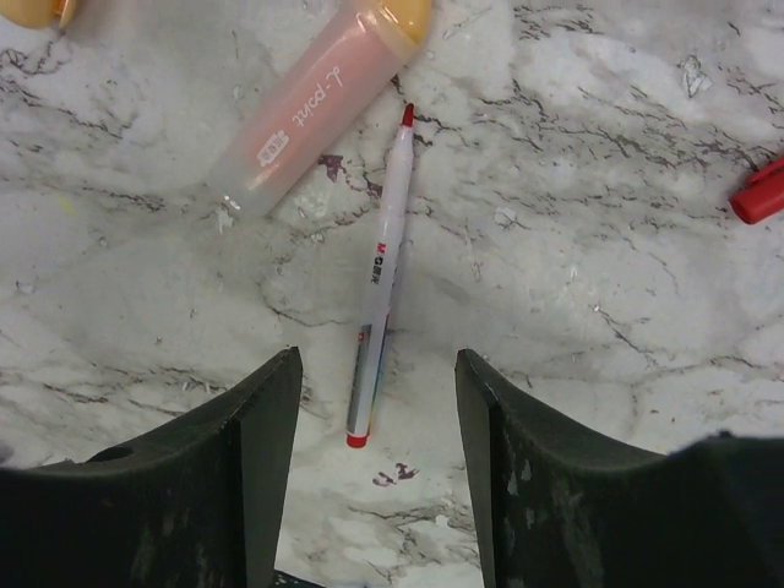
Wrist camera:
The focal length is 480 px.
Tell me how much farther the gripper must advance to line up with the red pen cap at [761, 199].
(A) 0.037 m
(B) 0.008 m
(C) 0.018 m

A

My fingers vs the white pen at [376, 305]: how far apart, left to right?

0.001 m to the left

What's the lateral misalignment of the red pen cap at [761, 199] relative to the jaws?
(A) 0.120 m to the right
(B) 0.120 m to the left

A

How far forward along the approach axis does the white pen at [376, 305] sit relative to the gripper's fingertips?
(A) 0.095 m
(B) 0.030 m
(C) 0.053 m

B

